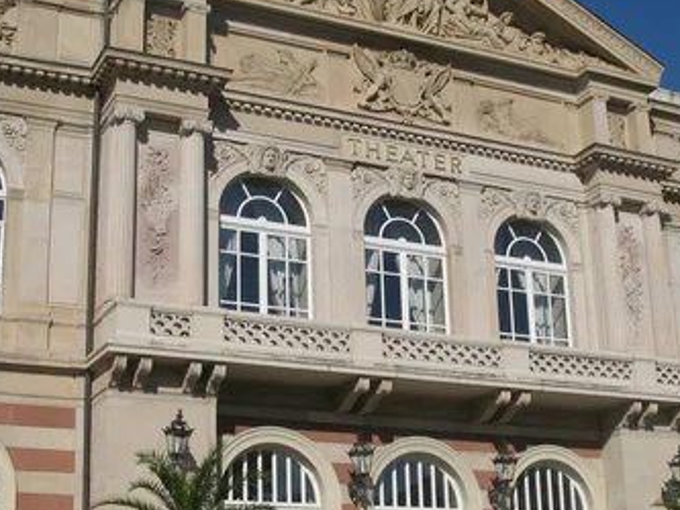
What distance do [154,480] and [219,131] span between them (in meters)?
7.71

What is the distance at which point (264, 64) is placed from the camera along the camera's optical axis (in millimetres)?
27724

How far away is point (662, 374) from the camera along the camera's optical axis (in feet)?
95.5

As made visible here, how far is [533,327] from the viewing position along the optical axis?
29268mm

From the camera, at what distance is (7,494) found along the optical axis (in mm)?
23085

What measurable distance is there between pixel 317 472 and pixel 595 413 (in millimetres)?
7238

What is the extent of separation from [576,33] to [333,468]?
1318cm

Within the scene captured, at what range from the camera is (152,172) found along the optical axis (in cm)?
2507

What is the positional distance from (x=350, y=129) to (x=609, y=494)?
33.3 feet

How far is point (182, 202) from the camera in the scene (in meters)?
25.0

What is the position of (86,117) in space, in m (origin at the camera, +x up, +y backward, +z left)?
(2.84, -26.02, 5.23)

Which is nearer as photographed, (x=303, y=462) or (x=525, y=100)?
(x=303, y=462)

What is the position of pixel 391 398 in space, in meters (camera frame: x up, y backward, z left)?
(-3.03, -26.29, -1.07)

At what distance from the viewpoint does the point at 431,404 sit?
26950mm

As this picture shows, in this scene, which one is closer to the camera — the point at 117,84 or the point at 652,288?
the point at 117,84

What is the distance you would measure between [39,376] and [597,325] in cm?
1306

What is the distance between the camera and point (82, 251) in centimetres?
2513

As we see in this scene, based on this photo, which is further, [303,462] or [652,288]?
[652,288]

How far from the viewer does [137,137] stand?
2521cm

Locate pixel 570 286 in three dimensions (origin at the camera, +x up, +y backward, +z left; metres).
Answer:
(-0.76, -29.97, -5.52)

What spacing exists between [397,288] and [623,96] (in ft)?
27.7
